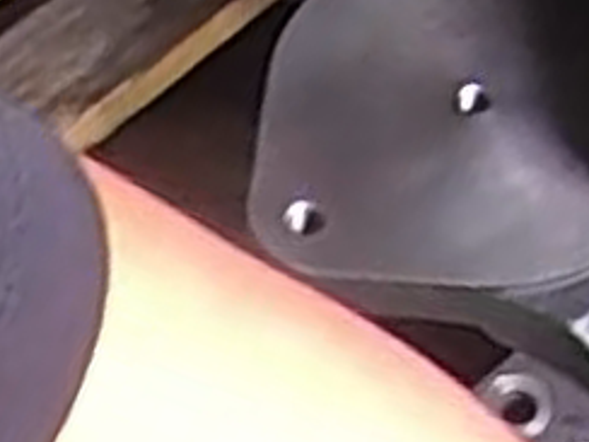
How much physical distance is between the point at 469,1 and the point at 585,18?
0.053 m

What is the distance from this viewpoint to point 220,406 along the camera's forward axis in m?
0.200

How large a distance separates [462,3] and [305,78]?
0.059 m

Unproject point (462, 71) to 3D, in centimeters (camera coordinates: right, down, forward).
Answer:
(5.5, -4.9, 55.9)

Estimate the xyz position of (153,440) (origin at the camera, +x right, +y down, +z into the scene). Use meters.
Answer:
(-0.016, 0.025, 0.195)

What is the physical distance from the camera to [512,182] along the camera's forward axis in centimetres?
52.6

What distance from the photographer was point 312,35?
22.41 inches

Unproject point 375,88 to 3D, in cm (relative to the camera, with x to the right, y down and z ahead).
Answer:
(2.7, -4.4, 56.0)

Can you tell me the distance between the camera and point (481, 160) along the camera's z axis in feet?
1.745

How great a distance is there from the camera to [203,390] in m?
0.201

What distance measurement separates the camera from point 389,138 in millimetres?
551

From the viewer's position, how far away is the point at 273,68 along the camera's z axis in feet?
1.925

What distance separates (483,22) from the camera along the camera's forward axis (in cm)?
55.4

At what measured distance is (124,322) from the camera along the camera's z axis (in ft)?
0.652
